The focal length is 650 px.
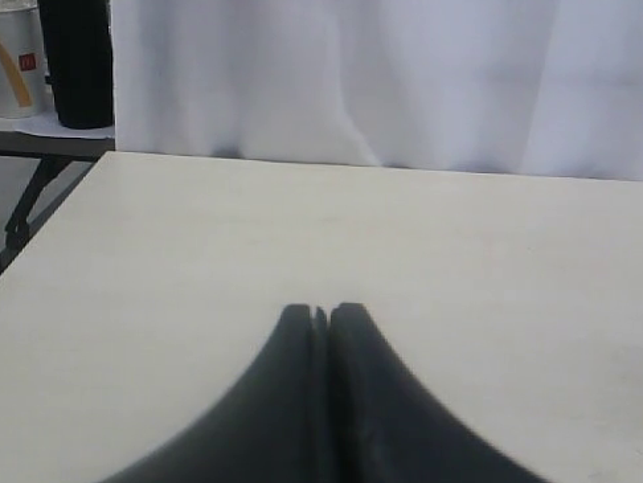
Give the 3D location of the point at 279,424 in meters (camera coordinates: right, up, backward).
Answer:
(-0.005, -0.021, -0.076)

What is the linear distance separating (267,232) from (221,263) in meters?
0.062

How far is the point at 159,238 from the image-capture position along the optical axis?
54.9 cm

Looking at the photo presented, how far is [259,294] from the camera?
48.3cm

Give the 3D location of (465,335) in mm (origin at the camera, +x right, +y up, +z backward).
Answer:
(99, -64, -450)

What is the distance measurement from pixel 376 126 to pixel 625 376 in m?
0.349

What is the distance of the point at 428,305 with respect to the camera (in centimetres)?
47.9

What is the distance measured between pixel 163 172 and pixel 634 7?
480 millimetres

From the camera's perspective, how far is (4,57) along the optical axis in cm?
89.8

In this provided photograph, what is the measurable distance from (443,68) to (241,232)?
0.260 m

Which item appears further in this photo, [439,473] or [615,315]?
[615,315]

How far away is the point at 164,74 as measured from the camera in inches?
25.45

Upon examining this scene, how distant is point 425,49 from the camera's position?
62.4 cm

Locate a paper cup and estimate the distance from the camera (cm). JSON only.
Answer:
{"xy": [7, 50], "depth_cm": 89.3}

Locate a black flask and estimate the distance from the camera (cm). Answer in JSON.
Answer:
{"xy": [76, 45], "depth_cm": 85.9}

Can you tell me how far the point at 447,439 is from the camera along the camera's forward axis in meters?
0.074

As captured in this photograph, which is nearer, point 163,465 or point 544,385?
point 163,465

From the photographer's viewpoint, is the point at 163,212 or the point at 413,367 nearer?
the point at 413,367

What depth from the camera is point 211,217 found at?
58.4cm
